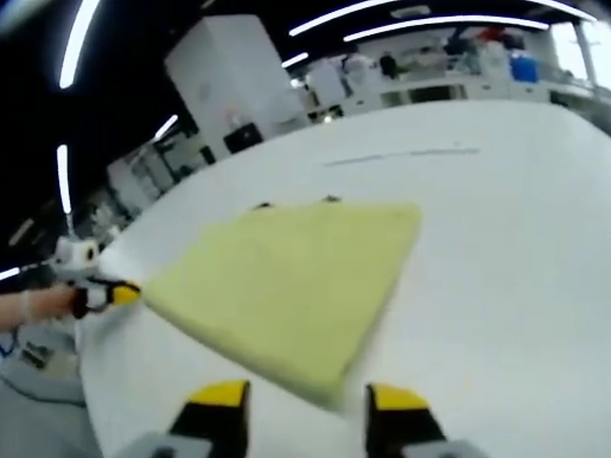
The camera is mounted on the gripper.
The surface at (x=161, y=324) is at a depth of 0.25 m.
Given the surface at (x=317, y=379) and the surface at (x=457, y=132), the farther one from the lens is the surface at (x=457, y=132).
Measured from the camera, the surface at (x=152, y=399) is 0.16 m away.
As far as I can tell, the surface at (x=159, y=133) is 4.72 m from the camera.
Measured from the camera, the surface at (x=116, y=337) is 0.28 m away.
In camera coordinates, the surface at (x=387, y=89) has a depth of 2.04 m.
The real-world distance between the surface at (x=387, y=89) and the surface at (x=159, y=133) is approximately 4.96 m.
